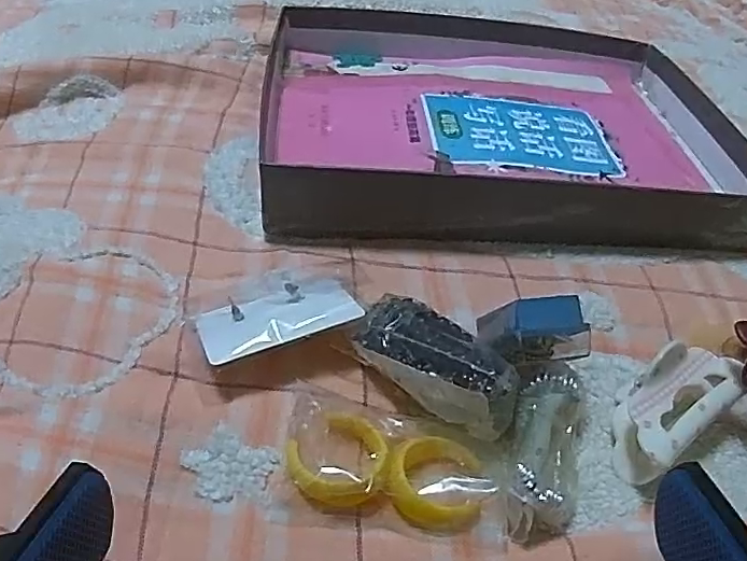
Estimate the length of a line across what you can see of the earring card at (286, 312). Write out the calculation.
Physical span ≈ 6.4 cm
Endpoints: (200, 342), (349, 292)
Apparent span = sqrt((349 - 200)^2 + (342 - 292)^2) = 157 px
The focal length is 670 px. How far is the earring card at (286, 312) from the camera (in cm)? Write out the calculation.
Depth = focal length * physical span / apparent span = 670 * 6.4 / 157 = 27.3 cm
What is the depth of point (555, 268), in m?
0.32
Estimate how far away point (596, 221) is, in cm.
32.7
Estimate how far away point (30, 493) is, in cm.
21.2
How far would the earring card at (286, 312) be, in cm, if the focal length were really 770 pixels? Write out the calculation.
Depth = focal length * physical span / apparent span = 770 * 6.4 / 157 = 31.4 cm
